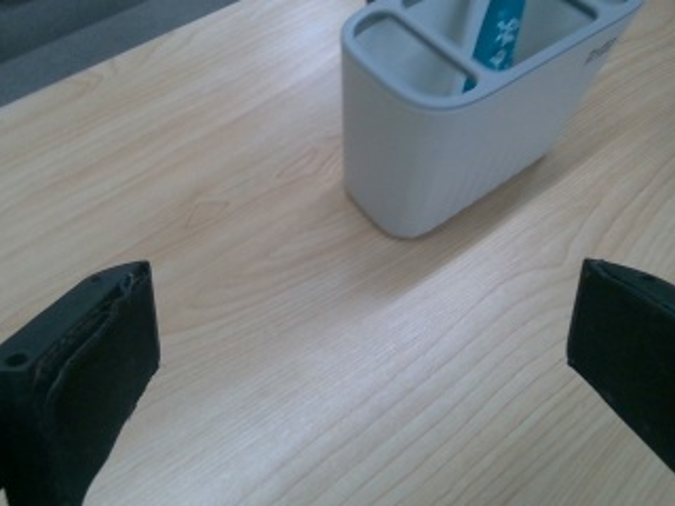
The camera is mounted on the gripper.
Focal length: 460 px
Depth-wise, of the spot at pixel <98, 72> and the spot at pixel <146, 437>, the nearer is the spot at pixel <146, 437>.
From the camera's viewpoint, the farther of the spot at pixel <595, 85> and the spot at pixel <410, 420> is the spot at pixel <595, 85>.
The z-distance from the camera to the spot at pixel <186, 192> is 0.301 m.
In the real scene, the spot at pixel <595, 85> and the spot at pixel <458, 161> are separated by 0.203 m, point to point.
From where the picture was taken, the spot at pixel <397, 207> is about 0.256 m away.
